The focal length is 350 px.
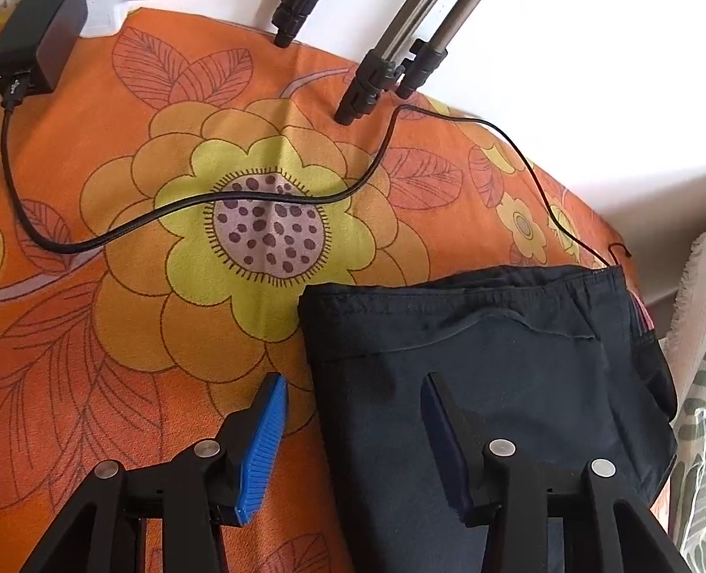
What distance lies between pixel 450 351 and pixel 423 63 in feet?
0.702

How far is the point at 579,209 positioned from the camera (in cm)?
38.5

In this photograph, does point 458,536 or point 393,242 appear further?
point 393,242

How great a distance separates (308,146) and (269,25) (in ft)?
0.442

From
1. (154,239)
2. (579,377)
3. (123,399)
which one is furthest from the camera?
(579,377)

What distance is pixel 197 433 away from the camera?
0.349 ft

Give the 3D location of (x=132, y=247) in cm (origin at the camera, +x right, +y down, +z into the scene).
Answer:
(-8.7, -1.6, 11.9)

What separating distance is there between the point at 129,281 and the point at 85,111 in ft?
0.342

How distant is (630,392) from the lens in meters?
0.226

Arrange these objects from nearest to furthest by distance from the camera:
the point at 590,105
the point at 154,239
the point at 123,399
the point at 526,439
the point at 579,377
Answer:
the point at 123,399
the point at 154,239
the point at 526,439
the point at 579,377
the point at 590,105

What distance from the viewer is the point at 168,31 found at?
17.1cm

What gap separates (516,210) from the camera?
27.5 cm

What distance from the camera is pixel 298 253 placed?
0.508ft

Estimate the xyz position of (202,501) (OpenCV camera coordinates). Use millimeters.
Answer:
(-32, 45, 59)

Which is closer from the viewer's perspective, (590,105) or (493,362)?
(493,362)

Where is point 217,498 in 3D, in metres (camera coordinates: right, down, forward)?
(-0.030, 0.046, 0.063)

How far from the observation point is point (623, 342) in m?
0.246

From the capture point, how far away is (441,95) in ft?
0.932

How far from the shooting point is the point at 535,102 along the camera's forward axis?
0.916ft

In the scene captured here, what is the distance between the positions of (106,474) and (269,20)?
0.292 metres

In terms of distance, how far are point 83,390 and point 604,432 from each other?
303 mm

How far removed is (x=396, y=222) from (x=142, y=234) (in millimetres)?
131

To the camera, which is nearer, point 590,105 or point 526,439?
point 526,439
